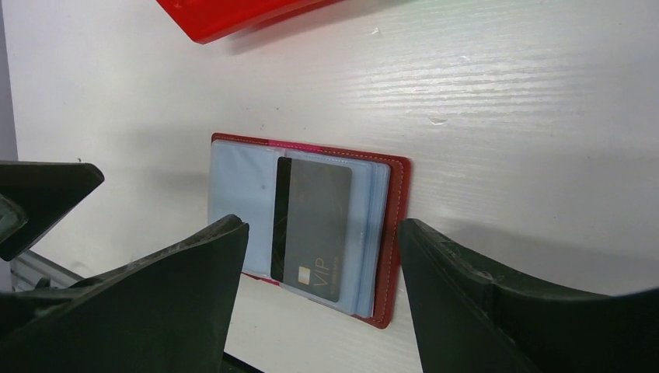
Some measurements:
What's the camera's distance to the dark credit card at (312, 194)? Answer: 0.214 metres.
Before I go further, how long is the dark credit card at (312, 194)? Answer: 0.086 metres.
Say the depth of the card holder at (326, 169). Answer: 0.207 metres.
